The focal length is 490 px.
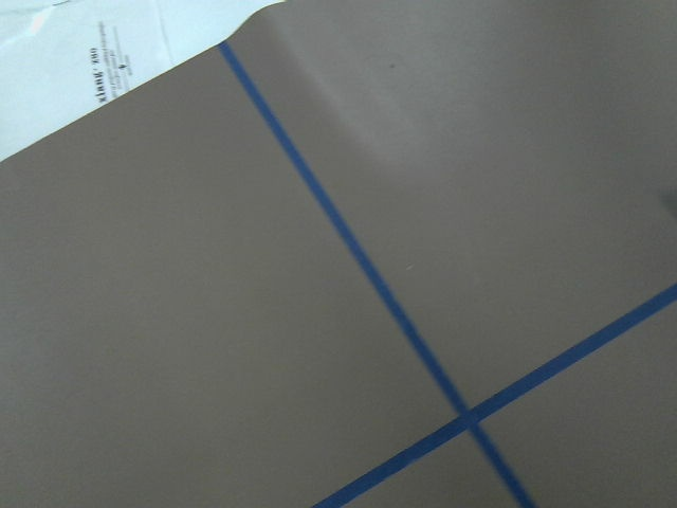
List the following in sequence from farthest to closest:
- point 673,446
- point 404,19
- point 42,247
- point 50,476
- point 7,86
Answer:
point 7,86, point 404,19, point 42,247, point 50,476, point 673,446

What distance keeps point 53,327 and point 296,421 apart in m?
0.22

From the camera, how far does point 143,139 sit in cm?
45.0

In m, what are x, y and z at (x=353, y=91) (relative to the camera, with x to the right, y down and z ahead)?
(0.013, -0.148, 0.440)

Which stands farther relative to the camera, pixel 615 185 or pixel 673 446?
pixel 615 185

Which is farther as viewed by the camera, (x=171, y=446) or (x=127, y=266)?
(x=127, y=266)

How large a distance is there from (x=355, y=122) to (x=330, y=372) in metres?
0.21

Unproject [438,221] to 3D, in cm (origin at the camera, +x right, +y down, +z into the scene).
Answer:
(8.0, -2.8, 39.6)

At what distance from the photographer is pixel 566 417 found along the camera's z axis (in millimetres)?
341

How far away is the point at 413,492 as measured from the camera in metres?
0.34

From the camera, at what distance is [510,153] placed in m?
0.41

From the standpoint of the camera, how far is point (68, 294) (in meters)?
0.41

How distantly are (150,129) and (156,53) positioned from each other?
21.1 centimetres

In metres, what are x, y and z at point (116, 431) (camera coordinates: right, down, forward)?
(-0.169, 0.133, 0.374)

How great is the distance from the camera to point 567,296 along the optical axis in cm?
36.6

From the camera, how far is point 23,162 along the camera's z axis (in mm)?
457

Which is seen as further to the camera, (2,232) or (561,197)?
(2,232)

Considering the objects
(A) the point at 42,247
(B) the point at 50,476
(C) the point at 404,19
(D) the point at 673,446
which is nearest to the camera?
(D) the point at 673,446

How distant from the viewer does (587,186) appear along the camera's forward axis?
1.279ft

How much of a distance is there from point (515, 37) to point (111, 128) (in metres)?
0.38

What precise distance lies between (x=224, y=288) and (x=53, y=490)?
0.641 ft

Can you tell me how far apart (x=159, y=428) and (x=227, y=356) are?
2.86 inches

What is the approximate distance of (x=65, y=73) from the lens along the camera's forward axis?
60.8cm
